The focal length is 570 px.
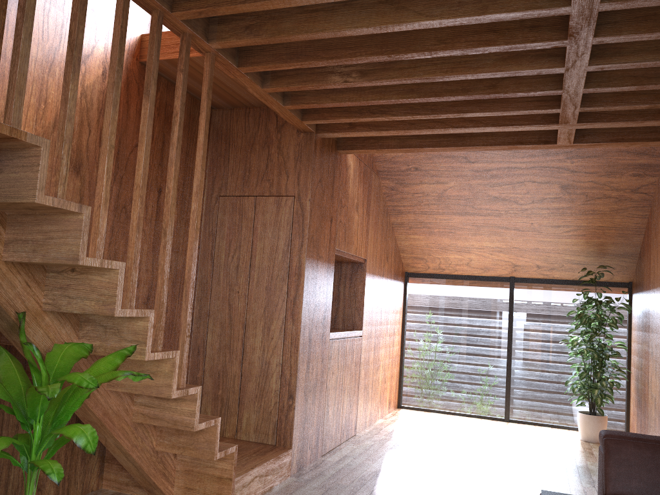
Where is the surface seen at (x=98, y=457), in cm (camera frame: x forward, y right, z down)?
(323, -136, 117)

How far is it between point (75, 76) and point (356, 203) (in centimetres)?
307

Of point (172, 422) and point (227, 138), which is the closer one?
point (172, 422)

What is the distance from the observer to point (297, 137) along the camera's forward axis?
3960mm

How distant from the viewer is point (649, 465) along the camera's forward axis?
274 cm

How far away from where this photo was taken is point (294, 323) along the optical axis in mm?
3814

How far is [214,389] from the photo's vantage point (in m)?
3.95

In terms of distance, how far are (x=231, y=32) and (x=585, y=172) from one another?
11.3 feet

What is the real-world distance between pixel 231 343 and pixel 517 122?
237 cm

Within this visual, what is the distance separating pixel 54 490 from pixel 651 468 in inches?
117

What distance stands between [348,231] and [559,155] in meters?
1.88

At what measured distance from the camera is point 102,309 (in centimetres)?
215

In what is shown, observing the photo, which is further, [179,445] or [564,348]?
[564,348]

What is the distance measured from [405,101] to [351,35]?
82 centimetres

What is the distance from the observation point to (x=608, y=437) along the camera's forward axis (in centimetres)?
293

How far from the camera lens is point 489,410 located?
20.4 ft

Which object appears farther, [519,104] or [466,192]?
[466,192]

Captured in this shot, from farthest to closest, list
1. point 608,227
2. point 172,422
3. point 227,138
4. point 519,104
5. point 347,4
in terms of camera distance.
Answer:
1. point 608,227
2. point 227,138
3. point 519,104
4. point 172,422
5. point 347,4

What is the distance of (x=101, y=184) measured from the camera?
2105mm

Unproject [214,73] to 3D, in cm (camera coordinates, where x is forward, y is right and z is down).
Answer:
(354, -77, -110)

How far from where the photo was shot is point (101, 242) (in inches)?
82.5

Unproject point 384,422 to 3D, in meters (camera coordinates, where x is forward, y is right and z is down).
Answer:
(5.66, 0.45, 1.70)

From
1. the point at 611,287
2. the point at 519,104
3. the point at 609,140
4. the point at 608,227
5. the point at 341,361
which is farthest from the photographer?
the point at 611,287
